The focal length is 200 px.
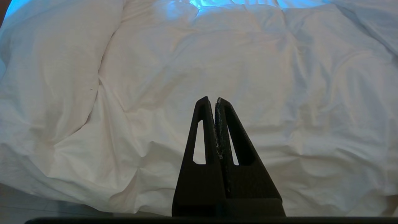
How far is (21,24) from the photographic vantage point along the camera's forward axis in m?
0.39

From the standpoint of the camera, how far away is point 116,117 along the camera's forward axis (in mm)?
386

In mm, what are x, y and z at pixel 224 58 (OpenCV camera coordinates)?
(53, -117, 435)

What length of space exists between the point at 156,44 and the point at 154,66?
80 millimetres

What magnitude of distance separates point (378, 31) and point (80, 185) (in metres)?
0.72

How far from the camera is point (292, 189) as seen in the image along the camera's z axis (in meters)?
0.38

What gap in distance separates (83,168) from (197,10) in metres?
0.62

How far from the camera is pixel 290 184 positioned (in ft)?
1.22

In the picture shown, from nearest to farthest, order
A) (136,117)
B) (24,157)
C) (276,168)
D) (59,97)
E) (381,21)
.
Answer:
(24,157)
(59,97)
(276,168)
(136,117)
(381,21)

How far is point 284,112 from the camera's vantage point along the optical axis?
0.39 metres

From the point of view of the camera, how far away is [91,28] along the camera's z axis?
1.438ft

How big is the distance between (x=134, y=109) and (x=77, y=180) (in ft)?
0.54

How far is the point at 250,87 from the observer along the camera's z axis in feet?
1.34

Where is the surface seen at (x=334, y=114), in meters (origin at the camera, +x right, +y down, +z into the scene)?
(0.264, 0.004, 0.388)

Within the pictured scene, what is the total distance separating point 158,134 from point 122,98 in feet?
0.35

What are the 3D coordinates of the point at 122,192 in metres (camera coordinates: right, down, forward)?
(-0.134, 0.139, 0.346)

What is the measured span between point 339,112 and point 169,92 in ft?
1.12

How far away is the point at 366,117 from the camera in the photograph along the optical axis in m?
0.38

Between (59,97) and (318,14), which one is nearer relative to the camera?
(59,97)

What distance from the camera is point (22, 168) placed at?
11.42 inches

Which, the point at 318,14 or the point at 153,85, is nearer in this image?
the point at 153,85

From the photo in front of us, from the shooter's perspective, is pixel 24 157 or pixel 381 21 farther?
pixel 381 21

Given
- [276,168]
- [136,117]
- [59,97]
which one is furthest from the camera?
[136,117]
